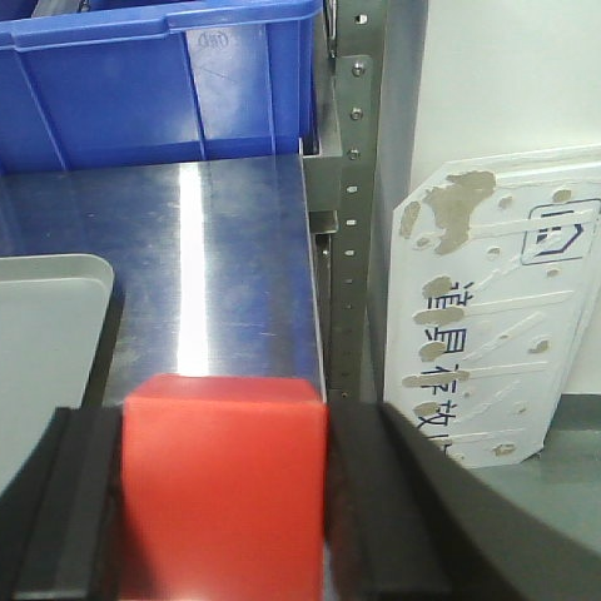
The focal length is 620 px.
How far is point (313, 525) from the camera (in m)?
0.100
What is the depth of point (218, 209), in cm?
51.6
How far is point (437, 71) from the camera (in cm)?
76.6
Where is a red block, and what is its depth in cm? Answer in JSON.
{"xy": [223, 453], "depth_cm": 9.9}
